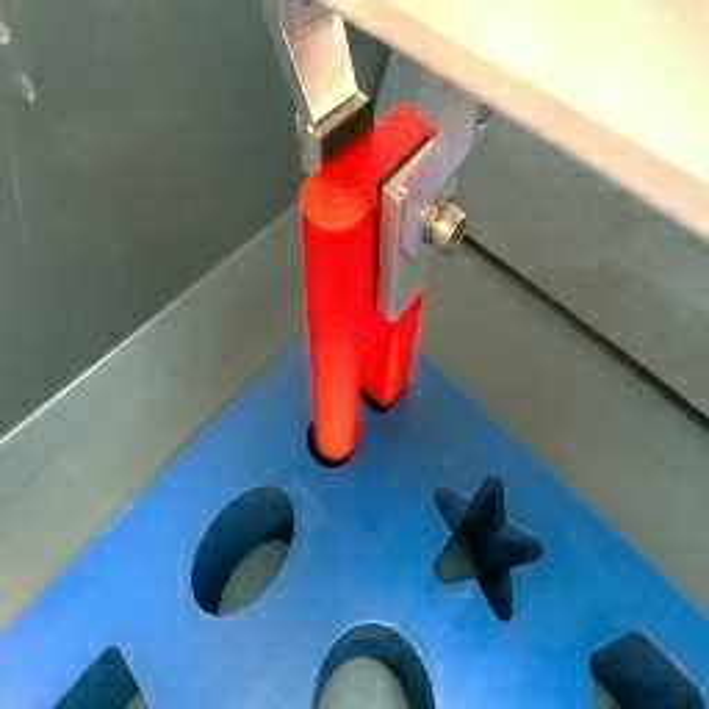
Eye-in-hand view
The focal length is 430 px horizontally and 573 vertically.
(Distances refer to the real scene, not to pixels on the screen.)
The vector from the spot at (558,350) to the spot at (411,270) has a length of 8 inches.
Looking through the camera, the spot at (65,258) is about 10 inches away.
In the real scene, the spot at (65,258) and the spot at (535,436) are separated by 11 inches, point to point.
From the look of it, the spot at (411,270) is 5 inches from the camera.
